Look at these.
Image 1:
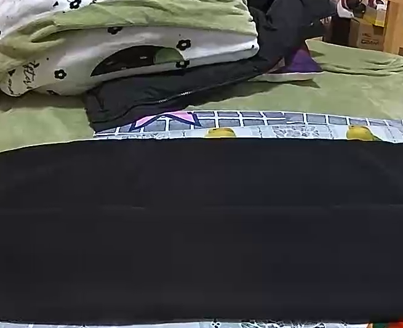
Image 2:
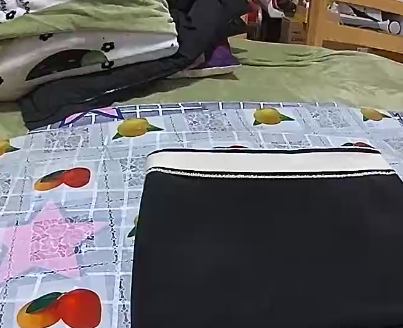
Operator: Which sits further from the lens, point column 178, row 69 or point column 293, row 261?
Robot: point column 178, row 69
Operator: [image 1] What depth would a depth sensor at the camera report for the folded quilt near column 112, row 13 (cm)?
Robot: 65.8
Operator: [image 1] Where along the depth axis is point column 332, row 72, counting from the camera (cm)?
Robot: 93.9
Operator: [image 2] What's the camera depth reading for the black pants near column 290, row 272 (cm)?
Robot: 32.8
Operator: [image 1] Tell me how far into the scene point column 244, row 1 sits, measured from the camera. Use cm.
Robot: 75.2
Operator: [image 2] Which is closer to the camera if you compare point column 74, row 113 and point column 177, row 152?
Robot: point column 177, row 152
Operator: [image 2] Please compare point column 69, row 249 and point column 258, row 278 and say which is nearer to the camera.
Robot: point column 258, row 278
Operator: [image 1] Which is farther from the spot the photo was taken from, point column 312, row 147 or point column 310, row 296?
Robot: point column 312, row 147
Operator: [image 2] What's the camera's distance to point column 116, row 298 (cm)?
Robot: 34.3
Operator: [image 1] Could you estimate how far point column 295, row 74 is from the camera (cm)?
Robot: 83.5
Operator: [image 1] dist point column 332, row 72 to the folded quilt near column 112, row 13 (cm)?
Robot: 57.2
